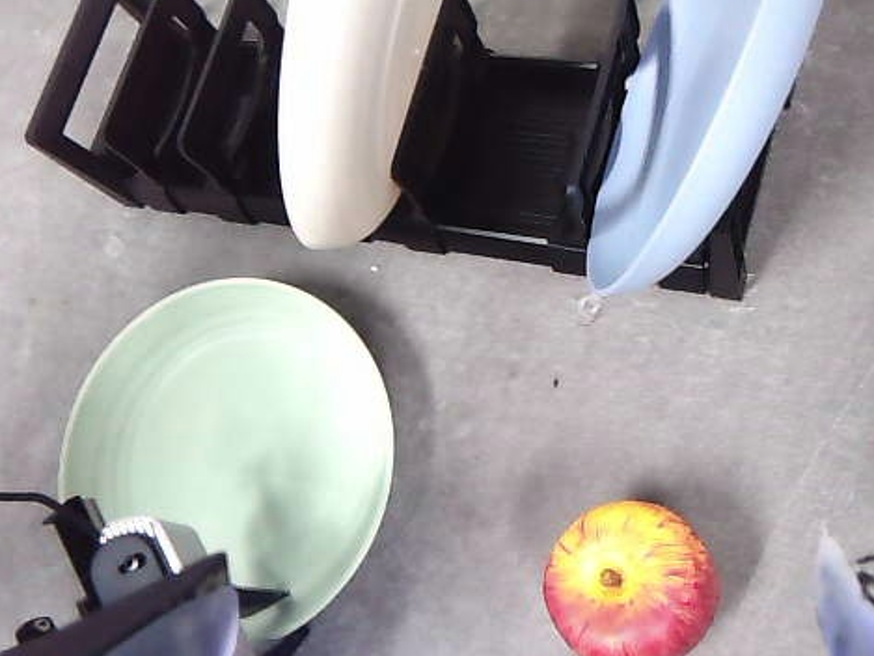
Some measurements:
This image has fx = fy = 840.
**Question:** Up or down, in the image from the gripper's camera, to point the fingers at the cream-white plate at pixel <343, 101>?
**Answer:** up

**Question:** side-to-side offset of the plate rack at pixel <504, 148> from fingertips
In cm, please.
**Answer:** 1.6 cm to the left

**Question:** If I want the fingers aimed exactly at the blue plate at pixel <707, 122>, how do I shift them without going forward (cm)?
**Answer:** 5.7 cm to the right; 6.2 cm up

**Question:** To get the tool pointing straight at the apple at pixel <632, 587>, which way do I go and by how much (cm)?
**Answer:** 3.9 cm to the right; 11.2 cm down

**Question:** How far is it, along the gripper's heading, from the fingertips to the blue plate at pixel <707, 122> (cm)?
**Answer:** approx. 17.5 cm

**Question:** Please tell me the depth of the green plate at pixel <224, 438> as seen from the camera. In cm, please.
**Answer:** approx. 47.6 cm

**Question:** In this picture, how far from the camera is the plate rack at pixel <504, 148> (cm)?
**Answer:** approx. 46.7 cm

**Question:** After a 40 cm push forward along its pointing axis, is the end effector still shy of the cream-white plate at pixel <343, 101>? Return a boolean.
**Answer:** false

